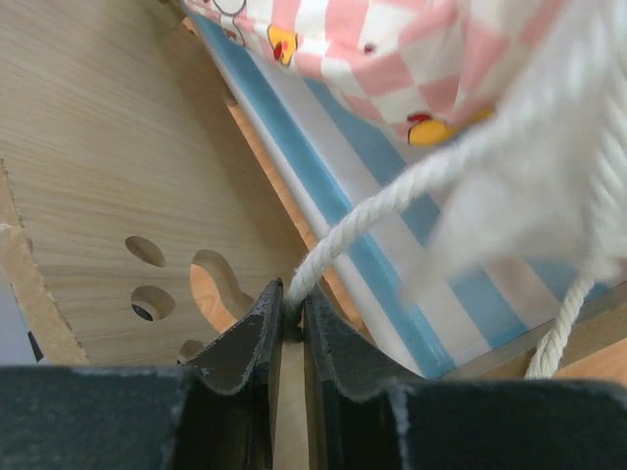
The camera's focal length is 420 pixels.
Work out how far the spot at pixel [170, 299] is from the camera's viewpoint.
[1] 25 cm
[2] 15 cm
[2] 15 cm
What is the depth value of the spot at pixel [154, 419]?
[1] 6 cm
[2] 3 cm
[3] 2 cm
[4] 1 cm
[2] 3 cm
How far away from the viewer does the spot at pixel [178, 232] sit?
[1] 8 cm
[2] 26 cm
[3] 12 cm
[4] 18 cm
[4] 18 cm
